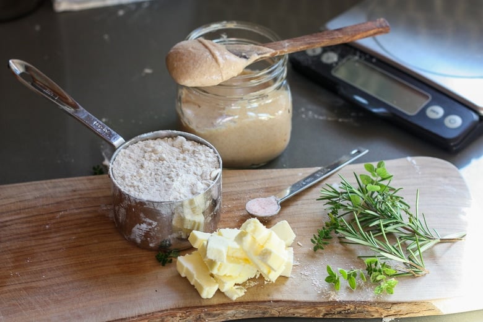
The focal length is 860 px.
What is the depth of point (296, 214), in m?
0.672
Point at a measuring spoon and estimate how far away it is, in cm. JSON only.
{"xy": [297, 187], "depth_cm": 68.7}
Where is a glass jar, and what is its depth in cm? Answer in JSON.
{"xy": [241, 102], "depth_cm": 69.2}
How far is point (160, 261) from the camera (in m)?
0.630
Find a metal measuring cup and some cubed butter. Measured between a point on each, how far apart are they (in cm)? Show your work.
Metal measuring cup: pixel (129, 206), depth ≈ 62.0 cm
Cubed butter: pixel (237, 257), depth ≈ 60.2 cm
Offset across the image ≈ 8.5 cm
Depth offset = 62.0 − 60.2 = 1.8 cm
Distance = √(offset across the image² + depth offset²) = √(8.5² + 1.8²) = 8.7 cm
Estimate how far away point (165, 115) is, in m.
0.792
